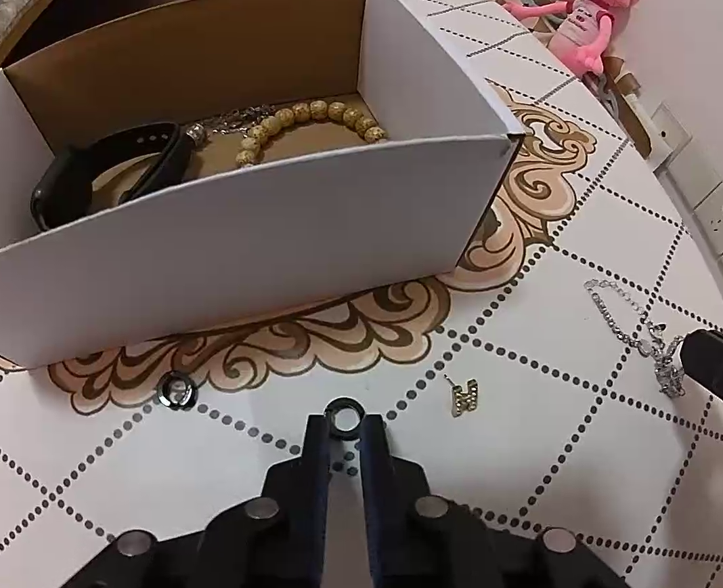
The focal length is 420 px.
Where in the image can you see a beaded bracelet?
(318,114)

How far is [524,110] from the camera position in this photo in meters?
0.216

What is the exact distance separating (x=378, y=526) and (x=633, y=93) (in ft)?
2.628

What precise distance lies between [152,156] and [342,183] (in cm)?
13.1

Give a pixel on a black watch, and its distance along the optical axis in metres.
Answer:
(115, 173), 0.169 metres

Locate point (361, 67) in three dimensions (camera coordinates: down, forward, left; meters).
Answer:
(-0.113, 0.185, -0.001)

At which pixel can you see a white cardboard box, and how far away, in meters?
[230,258], 0.108 meters

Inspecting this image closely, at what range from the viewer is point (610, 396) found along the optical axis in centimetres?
14.0

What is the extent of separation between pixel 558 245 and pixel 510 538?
13.6 centimetres

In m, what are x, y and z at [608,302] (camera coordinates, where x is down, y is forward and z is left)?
(0.002, 0.160, -0.109)

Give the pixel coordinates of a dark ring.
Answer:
(346, 417)

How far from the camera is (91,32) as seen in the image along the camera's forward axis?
0.402 feet

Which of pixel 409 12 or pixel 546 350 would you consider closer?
pixel 409 12

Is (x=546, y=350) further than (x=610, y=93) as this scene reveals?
No

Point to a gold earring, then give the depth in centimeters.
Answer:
(465, 395), 13.7 centimeters

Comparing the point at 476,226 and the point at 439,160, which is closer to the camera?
the point at 439,160

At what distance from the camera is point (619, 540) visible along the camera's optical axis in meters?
0.114

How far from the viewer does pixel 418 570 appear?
64 millimetres

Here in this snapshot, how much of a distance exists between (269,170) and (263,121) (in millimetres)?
113

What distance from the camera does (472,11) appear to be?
0.282 meters

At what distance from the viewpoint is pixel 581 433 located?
13.3 cm

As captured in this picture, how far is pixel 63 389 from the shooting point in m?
0.124
